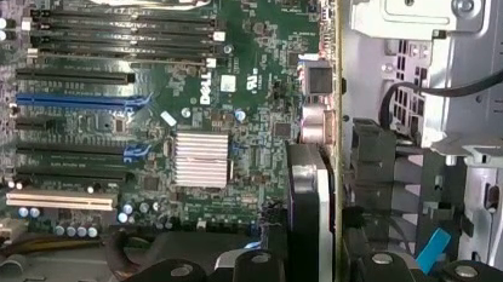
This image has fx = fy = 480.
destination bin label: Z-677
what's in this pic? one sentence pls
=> The inside of a computer case, with a green Dell circuit board and part of a dark gripper along the bottom edge.
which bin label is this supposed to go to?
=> Z-677
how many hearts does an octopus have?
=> An octopus has three hearts.
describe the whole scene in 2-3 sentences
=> An opened computer is seen from above, with a green board full of slots, chips and a silver finned block on the left. On the right is the bare metal case with black plastic parts, a dark cable and a small bright blue piece. Dark gripper parts with round screw heads show along the bottom.
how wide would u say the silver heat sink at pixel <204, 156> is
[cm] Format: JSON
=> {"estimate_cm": 4.2}
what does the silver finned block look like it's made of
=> Metal, probably aluminium
